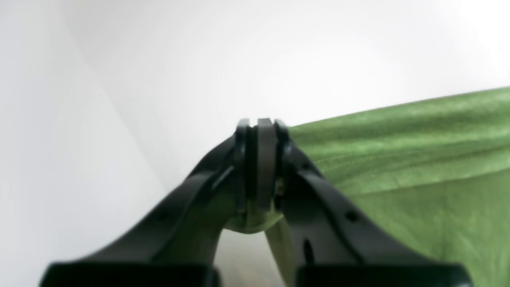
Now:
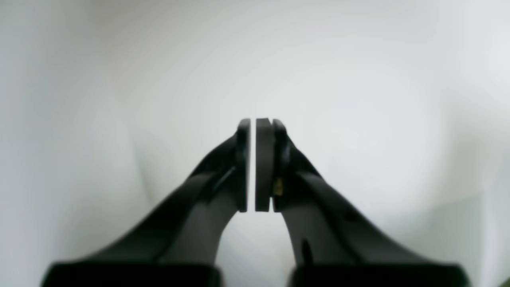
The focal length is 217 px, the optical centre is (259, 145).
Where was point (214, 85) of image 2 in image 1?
out of view
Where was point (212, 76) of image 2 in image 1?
out of view
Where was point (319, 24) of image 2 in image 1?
out of view
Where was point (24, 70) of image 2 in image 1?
out of view
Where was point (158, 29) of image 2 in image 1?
out of view
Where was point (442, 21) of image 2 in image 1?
out of view
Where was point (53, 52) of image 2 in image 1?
out of view
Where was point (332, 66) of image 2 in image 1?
out of view
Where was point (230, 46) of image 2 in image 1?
out of view
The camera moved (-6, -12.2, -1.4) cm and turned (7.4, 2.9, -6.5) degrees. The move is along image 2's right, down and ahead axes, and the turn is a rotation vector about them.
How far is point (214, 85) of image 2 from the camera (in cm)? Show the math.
In image 1: out of view, so can't triangulate
Depth ≈ 28.9 cm
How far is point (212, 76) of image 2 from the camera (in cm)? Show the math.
In image 1: out of view, so can't triangulate
Depth ≈ 28.8 cm
